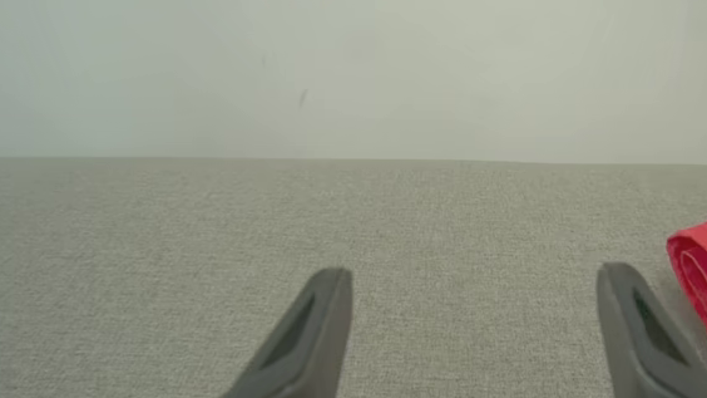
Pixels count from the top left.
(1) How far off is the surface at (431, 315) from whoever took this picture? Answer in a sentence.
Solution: It's 28.3 cm away.
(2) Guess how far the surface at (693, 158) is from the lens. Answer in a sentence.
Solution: It's about 58.5 cm away.
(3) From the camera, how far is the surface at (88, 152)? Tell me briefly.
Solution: Close to 69.4 cm.
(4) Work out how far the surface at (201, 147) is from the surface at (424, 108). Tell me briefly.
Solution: 22.7 cm or so.
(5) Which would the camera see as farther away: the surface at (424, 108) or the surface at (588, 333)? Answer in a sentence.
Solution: That's the surface at (424, 108).
